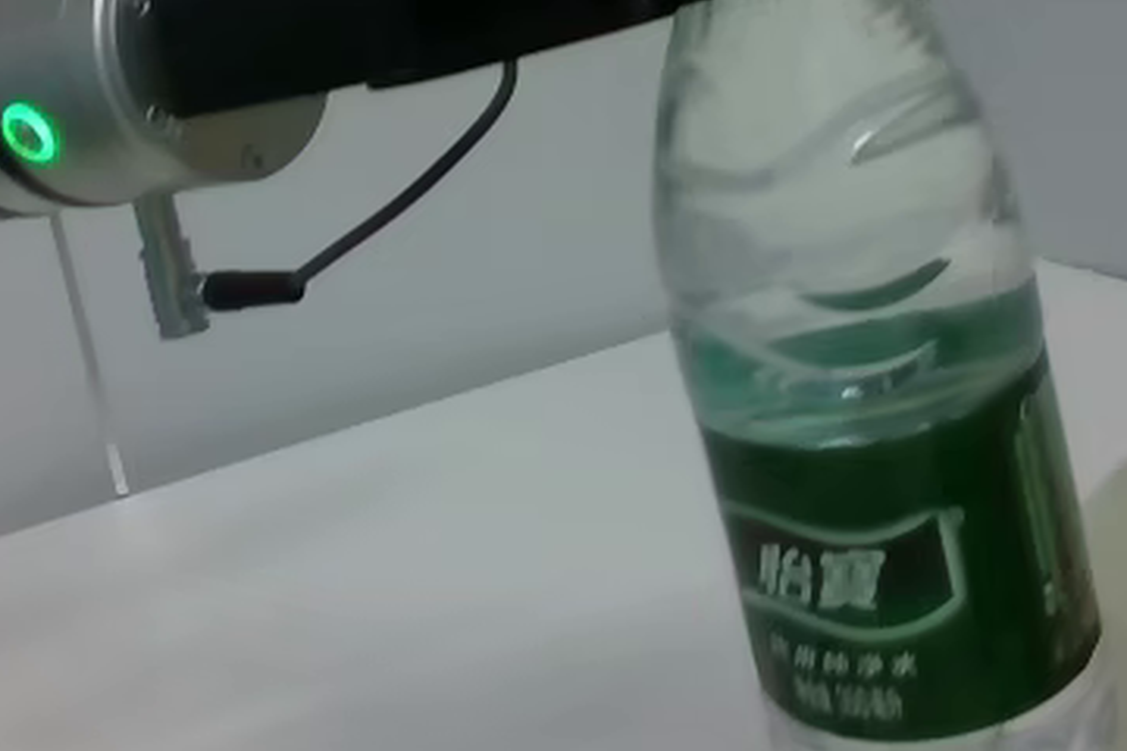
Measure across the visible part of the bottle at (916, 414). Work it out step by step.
True size ~ 5.5 cm
Endpoints: (709, 454), (1050, 389)
Size in the image = sqrt((1050 - 709)**2 + (454 - 389)**2) = 347 px
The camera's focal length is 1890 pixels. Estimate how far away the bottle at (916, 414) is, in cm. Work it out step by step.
Distance = focal length * true size / size in the image = 1890 * 5.5 / 347 = 30.0 cm
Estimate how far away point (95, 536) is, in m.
0.734
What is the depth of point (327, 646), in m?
0.588
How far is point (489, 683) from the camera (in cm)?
54.1
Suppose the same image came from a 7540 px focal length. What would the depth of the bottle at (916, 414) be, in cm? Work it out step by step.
Distance = focal length * true size / size in the image = 7540 * 5.5 / 347 = 119.5 cm
